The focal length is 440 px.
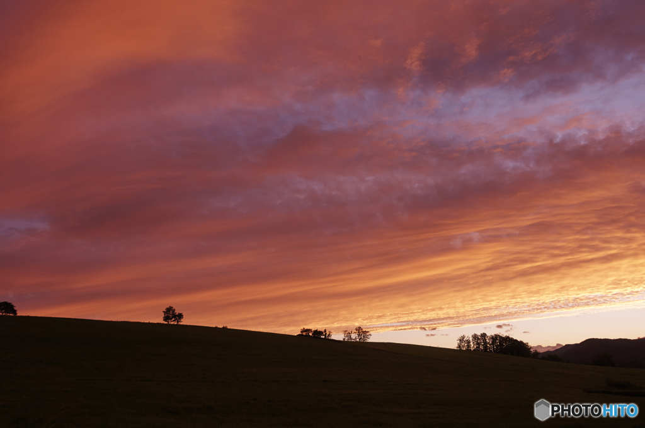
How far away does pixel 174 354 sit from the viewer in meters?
44.7

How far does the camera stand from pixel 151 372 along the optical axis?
34125 millimetres

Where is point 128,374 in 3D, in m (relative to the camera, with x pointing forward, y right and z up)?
(32.69, -14.59, -12.04)

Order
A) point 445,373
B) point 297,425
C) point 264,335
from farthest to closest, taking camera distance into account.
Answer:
point 264,335 → point 445,373 → point 297,425

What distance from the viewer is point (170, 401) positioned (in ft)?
79.6

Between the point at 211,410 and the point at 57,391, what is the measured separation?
9.77 metres

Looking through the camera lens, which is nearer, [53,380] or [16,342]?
[53,380]

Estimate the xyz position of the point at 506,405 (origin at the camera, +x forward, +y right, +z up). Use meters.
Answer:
(27.33, 11.57, -12.00)

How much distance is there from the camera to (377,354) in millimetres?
60156

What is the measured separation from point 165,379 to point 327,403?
13.2 meters

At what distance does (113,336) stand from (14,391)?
28.4m

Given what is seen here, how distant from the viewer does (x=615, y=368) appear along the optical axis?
6856 cm

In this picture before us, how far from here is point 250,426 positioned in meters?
19.7

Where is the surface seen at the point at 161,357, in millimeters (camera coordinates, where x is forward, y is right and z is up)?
(42281, -15631, -13918)

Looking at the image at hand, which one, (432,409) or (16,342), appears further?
(16,342)

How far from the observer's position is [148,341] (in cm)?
5162

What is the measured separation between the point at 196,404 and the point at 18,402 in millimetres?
8634

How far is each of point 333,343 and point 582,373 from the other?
3412 centimetres

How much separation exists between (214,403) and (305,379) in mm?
12640

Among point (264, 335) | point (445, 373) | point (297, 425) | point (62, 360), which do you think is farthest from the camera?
point (264, 335)

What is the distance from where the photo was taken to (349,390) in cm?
3108

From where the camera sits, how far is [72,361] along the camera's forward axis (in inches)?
1432

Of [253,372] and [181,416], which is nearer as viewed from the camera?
[181,416]
